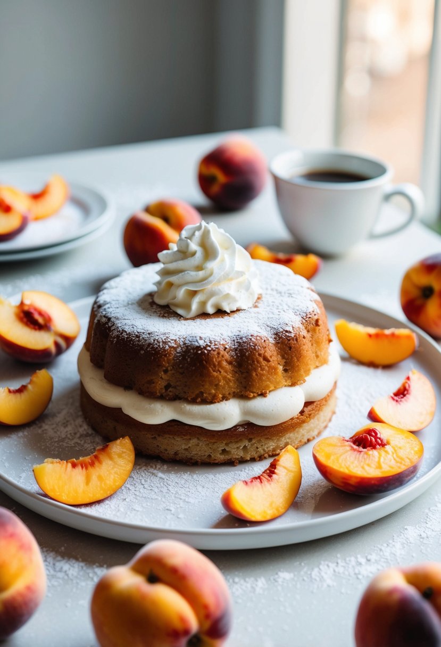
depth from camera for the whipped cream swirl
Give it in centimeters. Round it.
70 centimeters
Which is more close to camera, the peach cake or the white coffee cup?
The peach cake
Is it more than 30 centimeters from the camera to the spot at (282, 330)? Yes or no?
Yes
